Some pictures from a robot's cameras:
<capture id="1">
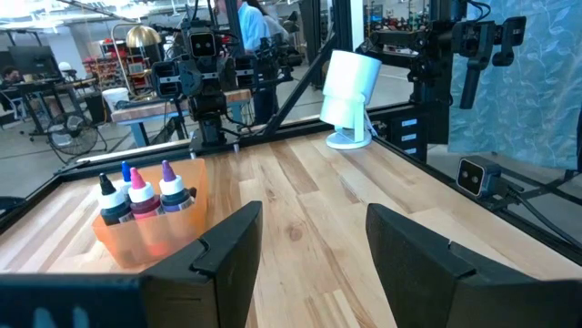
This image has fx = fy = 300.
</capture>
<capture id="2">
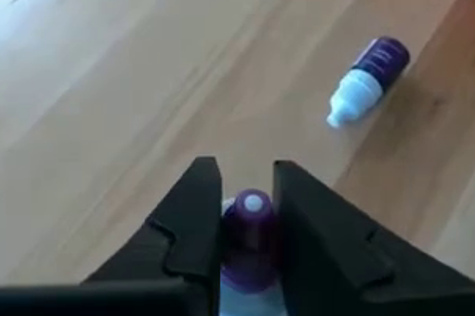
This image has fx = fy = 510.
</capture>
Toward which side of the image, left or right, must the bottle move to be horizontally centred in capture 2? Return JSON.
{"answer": "left"}
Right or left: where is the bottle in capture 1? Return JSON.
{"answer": "left"}
